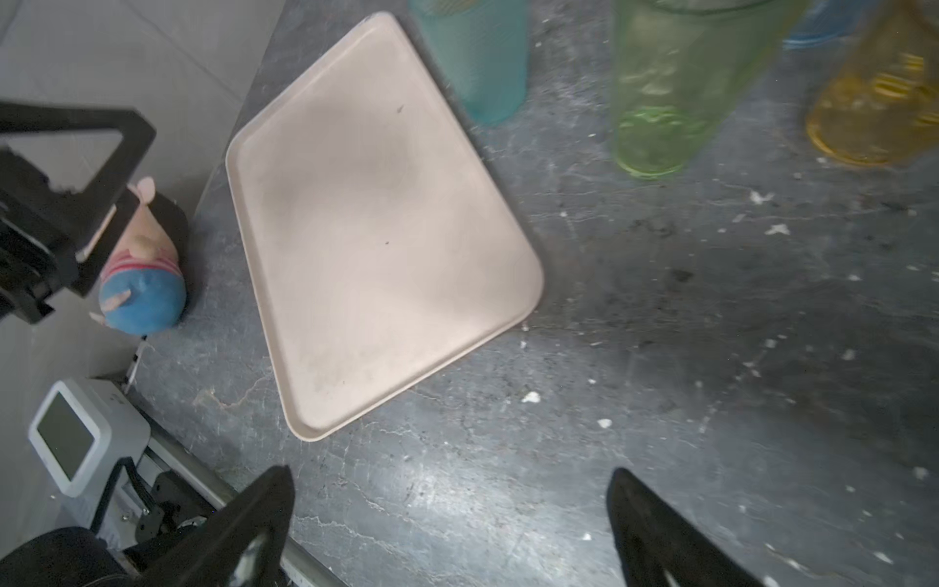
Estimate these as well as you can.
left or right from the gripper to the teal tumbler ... right
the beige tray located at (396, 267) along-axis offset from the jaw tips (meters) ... 0.23
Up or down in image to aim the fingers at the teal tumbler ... up
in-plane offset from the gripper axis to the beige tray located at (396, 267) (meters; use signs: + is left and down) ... 0.06, 0.03
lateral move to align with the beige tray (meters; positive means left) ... 0.06
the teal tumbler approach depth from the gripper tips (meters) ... 0.20
